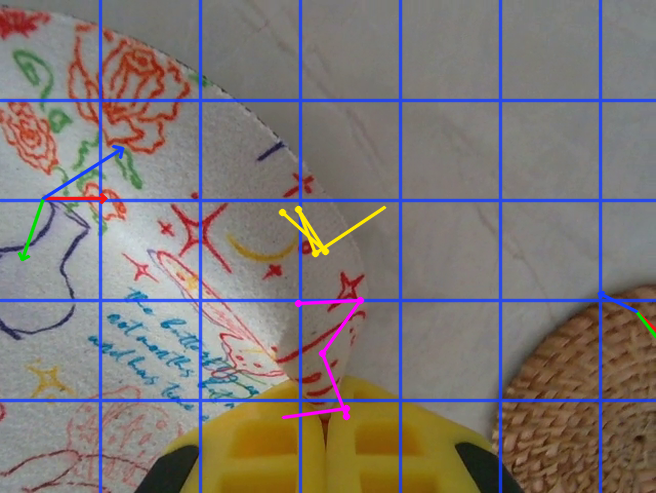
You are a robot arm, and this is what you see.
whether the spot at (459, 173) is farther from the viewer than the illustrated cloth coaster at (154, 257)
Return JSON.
{"answer": true}
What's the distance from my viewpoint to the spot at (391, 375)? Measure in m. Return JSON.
{"answer_m": 0.125}
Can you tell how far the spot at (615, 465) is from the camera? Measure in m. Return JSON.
{"answer_m": 0.137}
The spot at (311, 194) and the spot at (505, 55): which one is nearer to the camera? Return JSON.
{"answer": "spot at (311, 194)"}
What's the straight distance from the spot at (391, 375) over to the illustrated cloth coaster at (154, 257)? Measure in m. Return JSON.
{"answer_m": 0.079}
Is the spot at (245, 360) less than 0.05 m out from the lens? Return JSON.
{"answer": false}
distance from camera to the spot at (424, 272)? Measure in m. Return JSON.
{"answer_m": 0.119}
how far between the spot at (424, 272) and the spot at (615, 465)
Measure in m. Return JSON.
{"answer_m": 0.100}
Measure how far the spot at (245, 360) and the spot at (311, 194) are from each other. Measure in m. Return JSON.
{"answer_m": 0.057}
